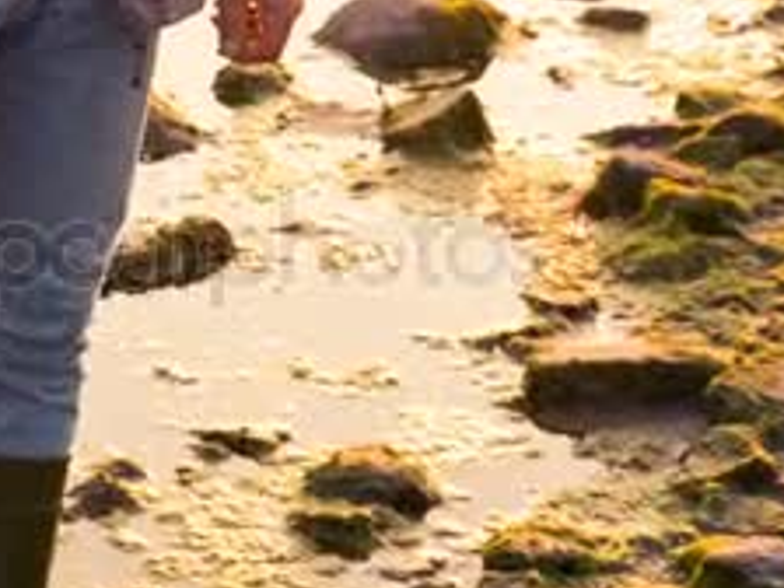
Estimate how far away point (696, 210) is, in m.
7.38
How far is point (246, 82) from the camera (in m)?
8.70
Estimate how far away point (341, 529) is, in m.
5.75
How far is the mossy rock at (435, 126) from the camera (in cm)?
809.4
